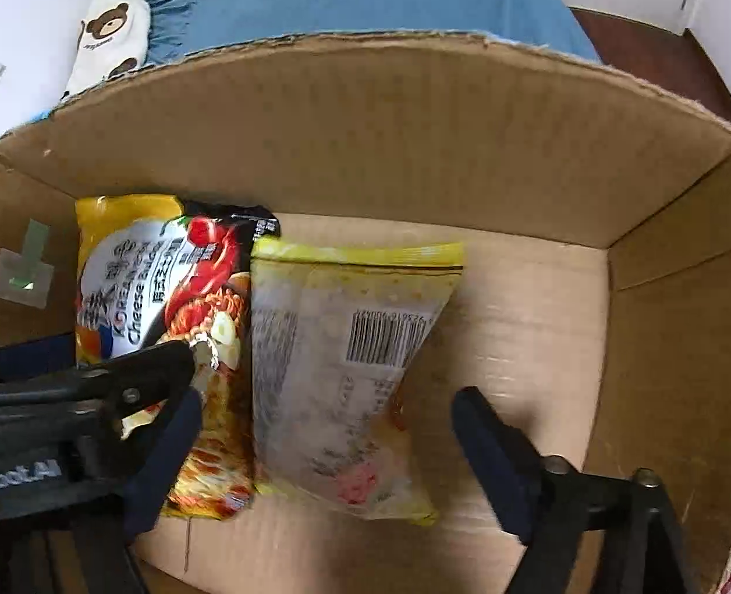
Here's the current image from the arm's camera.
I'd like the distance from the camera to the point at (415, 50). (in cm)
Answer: 6.3 centimetres
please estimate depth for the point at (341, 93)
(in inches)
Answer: 3.2 inches
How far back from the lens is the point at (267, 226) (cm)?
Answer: 15.8 centimetres
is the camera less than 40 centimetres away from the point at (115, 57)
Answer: nope
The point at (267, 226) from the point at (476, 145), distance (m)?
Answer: 0.101 metres
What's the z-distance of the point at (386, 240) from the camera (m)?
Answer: 0.159 metres
